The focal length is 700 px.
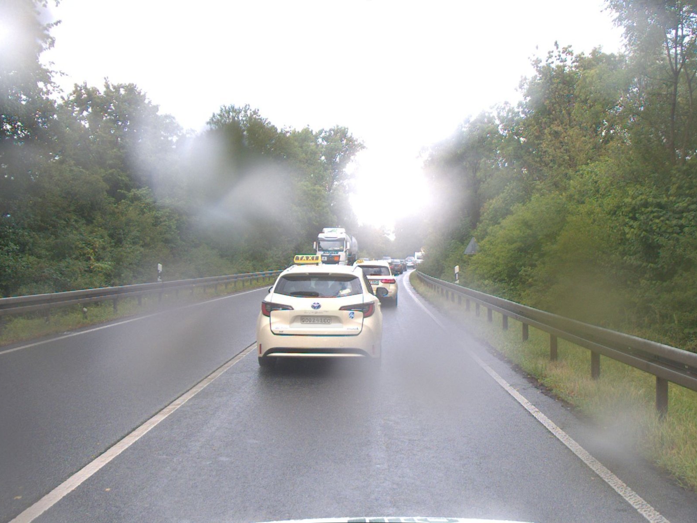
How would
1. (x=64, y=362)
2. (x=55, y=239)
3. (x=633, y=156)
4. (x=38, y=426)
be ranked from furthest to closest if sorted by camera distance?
(x=55, y=239) > (x=633, y=156) > (x=64, y=362) > (x=38, y=426)

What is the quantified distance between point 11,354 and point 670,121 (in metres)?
15.0

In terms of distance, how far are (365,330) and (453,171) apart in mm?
42166

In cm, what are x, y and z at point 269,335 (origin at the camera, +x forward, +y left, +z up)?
(909, 102, -91)

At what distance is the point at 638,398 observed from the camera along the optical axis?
7.38 metres

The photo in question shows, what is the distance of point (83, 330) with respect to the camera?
1509 centimetres

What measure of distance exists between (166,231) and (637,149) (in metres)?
22.5

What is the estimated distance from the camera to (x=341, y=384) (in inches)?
359

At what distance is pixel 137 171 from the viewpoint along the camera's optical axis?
120 ft

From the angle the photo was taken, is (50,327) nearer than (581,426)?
No

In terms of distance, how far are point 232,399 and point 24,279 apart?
1223 cm

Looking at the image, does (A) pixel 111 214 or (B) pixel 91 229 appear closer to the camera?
(B) pixel 91 229

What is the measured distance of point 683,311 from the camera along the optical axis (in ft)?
42.0

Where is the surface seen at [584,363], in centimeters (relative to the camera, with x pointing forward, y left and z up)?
(998, -338, -139)

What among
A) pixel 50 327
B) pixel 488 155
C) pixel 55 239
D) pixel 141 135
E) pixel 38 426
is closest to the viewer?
pixel 38 426

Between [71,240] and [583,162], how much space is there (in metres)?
18.8

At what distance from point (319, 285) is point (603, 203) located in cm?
1200

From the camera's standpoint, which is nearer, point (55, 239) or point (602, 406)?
point (602, 406)

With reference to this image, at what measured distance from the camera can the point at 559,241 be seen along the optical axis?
20.3m

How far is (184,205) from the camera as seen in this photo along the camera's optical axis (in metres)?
36.3

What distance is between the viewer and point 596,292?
17083mm

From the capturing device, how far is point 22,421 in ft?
22.2

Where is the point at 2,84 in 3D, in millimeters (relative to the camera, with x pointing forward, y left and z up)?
(17310, 8419, 4108)
